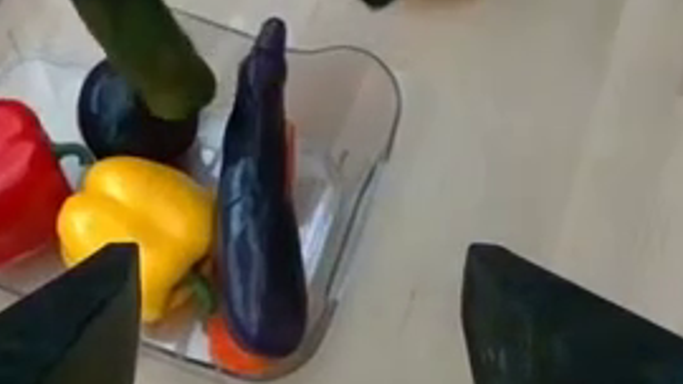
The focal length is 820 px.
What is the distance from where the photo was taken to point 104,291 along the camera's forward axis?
3.36 inches

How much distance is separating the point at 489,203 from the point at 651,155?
0.11 metres

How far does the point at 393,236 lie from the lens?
18.99 inches

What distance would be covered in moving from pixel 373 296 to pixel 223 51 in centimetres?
17.9

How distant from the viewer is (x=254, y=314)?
0.37m

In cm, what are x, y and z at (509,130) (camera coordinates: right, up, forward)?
(10.0, 3.9, 51.7)

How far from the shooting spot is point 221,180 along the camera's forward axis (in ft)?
1.29

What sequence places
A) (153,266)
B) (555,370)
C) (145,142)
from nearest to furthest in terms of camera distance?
(555,370), (153,266), (145,142)

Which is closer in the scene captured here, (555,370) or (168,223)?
(555,370)

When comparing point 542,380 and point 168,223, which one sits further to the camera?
point 168,223

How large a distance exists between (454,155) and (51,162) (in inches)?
9.34

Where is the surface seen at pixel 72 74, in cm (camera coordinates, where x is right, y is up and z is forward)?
(-16.9, 7.3, 49.1)

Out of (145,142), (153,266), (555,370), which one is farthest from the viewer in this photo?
(145,142)

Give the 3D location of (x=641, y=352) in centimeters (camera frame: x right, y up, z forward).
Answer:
(2.7, -1.4, 7.9)

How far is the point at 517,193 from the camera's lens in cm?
50.3

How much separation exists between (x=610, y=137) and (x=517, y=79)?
0.216ft

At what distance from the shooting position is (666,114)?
53.5 centimetres

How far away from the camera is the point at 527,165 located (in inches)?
20.09

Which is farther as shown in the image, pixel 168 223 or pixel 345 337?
pixel 345 337

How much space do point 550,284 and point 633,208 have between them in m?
0.44

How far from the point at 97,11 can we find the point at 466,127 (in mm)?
268

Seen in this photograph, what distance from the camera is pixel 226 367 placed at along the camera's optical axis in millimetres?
427

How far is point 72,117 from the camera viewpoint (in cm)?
48.0
